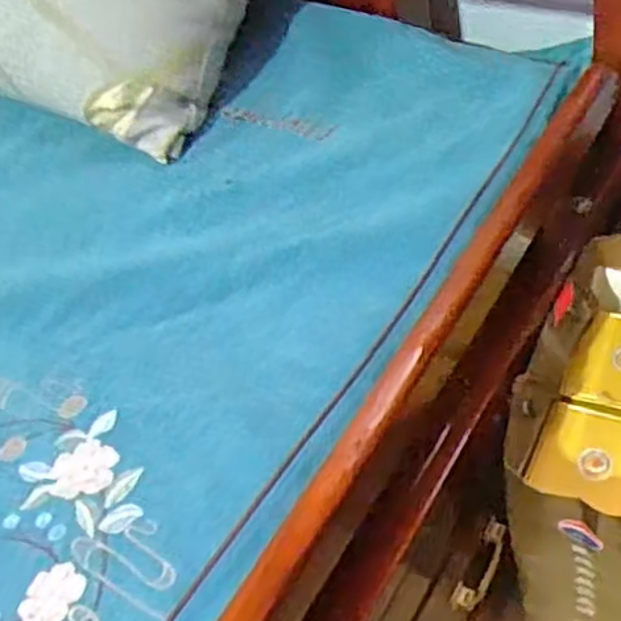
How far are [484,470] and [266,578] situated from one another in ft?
0.884

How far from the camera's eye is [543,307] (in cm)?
67.1

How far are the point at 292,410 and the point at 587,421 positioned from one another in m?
0.274

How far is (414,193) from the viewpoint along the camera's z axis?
66.2 centimetres

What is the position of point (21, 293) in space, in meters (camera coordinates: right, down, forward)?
(-0.215, -0.014, 0.679)

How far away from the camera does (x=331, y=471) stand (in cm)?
49.8

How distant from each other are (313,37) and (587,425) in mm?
459

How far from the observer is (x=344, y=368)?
0.561 meters

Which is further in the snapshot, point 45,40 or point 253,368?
point 45,40

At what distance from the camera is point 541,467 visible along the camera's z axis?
66.6cm

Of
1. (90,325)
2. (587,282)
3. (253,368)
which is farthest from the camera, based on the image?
(587,282)

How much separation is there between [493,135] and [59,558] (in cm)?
45.0

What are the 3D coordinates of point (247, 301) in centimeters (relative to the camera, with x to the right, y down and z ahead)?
(-4.4, -0.7, 62.3)

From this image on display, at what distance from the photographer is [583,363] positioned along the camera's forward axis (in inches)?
27.88

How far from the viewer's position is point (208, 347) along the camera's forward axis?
1.976 feet

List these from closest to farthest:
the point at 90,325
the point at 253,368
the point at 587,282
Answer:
the point at 253,368 → the point at 90,325 → the point at 587,282

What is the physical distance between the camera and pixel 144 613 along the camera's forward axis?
1.586ft

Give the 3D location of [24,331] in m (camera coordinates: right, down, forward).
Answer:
(-0.203, 0.014, 0.647)

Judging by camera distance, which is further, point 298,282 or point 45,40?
point 45,40

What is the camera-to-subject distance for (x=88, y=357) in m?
0.618

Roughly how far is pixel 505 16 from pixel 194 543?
2.246 feet

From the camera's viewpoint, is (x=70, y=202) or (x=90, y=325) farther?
(x=70, y=202)

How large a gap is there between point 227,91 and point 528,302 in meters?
0.357
